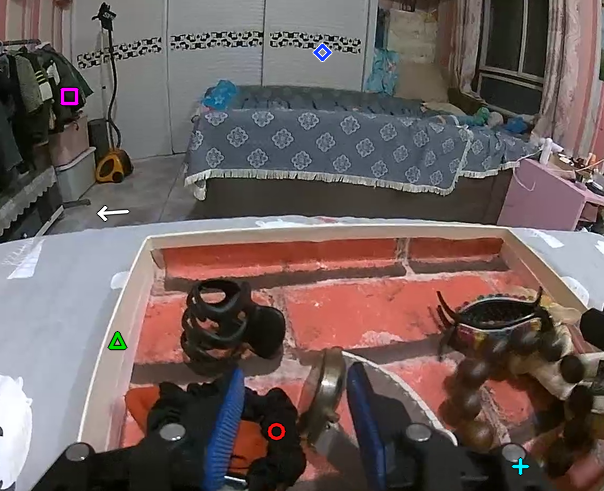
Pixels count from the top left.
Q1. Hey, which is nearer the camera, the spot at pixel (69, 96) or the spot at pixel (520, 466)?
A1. The spot at pixel (520, 466).

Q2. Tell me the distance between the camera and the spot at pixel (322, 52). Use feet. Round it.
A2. Looks like 9 feet.

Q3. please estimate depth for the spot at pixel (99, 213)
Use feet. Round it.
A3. Close to 7 feet.

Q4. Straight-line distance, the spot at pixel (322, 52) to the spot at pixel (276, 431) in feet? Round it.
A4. About 11 feet, straight-line.

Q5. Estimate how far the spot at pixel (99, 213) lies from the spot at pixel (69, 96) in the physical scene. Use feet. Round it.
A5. The distance is about 3 feet.

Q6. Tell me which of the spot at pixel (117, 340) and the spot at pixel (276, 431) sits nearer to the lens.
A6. The spot at pixel (276, 431), it seems.

